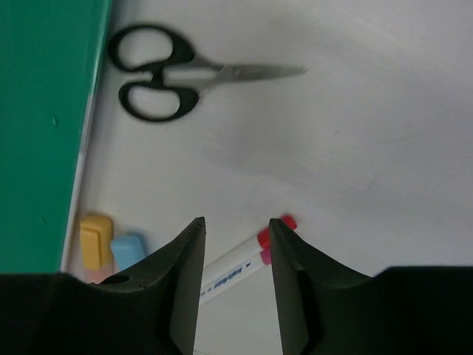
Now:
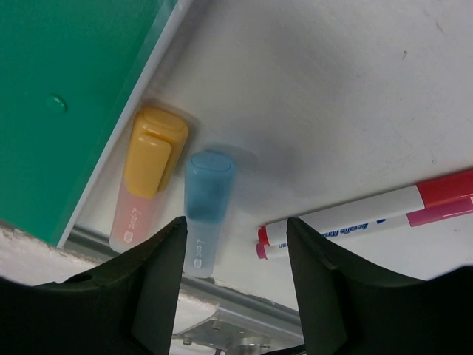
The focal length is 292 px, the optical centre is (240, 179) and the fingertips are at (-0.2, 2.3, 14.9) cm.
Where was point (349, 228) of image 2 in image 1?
[231, 273]
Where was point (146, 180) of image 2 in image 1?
[93, 259]
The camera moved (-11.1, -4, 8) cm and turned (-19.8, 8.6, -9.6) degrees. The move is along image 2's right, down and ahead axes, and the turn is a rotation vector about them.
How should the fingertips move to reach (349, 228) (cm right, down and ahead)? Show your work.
Match in image 1: (231, 273)
Lens distortion: small
With the camera's turn undone = (231, 273) rotated by (19.8, -8.6, 9.6) degrees = (181, 164)
Shift in x = 181 - 349 = -168 px
Pixels from centre = 181 - 240 = -59 px
Depth = (focal length · move right - pixels from centre · move ahead) / shift = (292 · (-11.1) - (-59) · 8) / (-168) = (-3241.2 - (-472)) / (-168) = -2769.2 / (-168) = 16.5 cm
Right of the camera = (x - centre x) · depth / focal length = (349 - 240) · 16.5 / 292 = 6.2 cm
Down from the camera = (y - centre y) · depth / focal length = (228 - 179) · 16.5 / 292 = 2.8 cm
Offset = (right, down, depth) - fingertips = (6.2, 2.8, 16.5) - (-0.2, 2.3, 14.9) = (6.4, 0.5, 1.6) cm
If I closed now, would that point be between the fingertips? no
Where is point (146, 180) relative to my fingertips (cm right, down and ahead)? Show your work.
Match in image 1: (93, 259)
Lens distortion: small
With the camera's turn undone = (93, 259) rotated by (19.8, -8.6, 9.6) degrees = (33, 128)
Shift in x = 33 - 146 = -113 px
Pixels from centre = 33 - 240 = -207 px
Depth = (focal length · move right - pixels from centre · move ahead) / shift = (292 · (-11.1) - (-207) · 8) / (-113) = (-3241.2 - (-1656)) / (-113) = -1585.2 / (-113) = 14.0 cm
Right of the camera = (x - centre x) · depth / focal length = (146 - 240) · 14.0 / 292 = -4.5 cm
Down from the camera = (y - centre y) · depth / focal length = (180 - 179) · 14.0 / 292 = 0.0 cm
Offset = (right, down, depth) - fingertips = (-4.5, 0.0, 14.0) - (-0.2, 2.3, 14.9) = (-4.3, -2.3, -0.9) cm
If I closed now, would that point be between the fingertips? no
